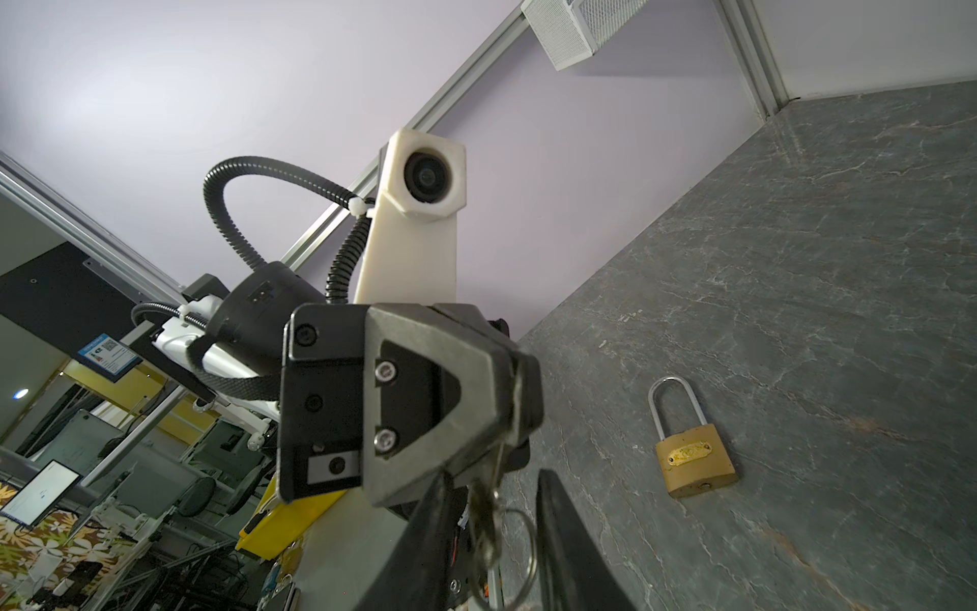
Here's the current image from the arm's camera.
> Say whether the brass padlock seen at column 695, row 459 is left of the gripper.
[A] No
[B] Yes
[A] No
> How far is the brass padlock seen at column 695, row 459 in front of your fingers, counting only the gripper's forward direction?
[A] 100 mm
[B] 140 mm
[B] 140 mm
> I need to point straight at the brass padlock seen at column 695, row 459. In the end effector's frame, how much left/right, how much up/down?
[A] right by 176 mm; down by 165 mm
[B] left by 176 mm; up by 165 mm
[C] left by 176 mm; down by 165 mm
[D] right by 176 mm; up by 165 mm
[A] right by 176 mm; down by 165 mm
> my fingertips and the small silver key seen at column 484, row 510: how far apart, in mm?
6 mm
